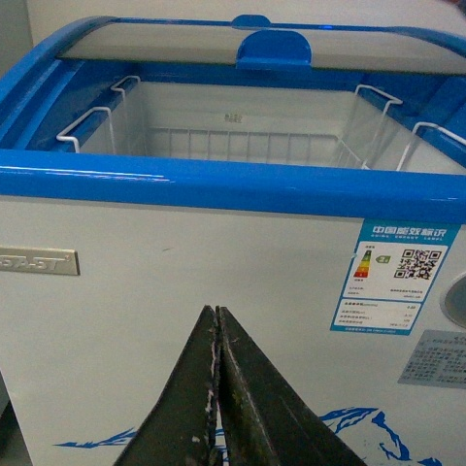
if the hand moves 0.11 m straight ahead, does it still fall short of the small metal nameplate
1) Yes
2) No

1

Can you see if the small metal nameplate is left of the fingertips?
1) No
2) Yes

2

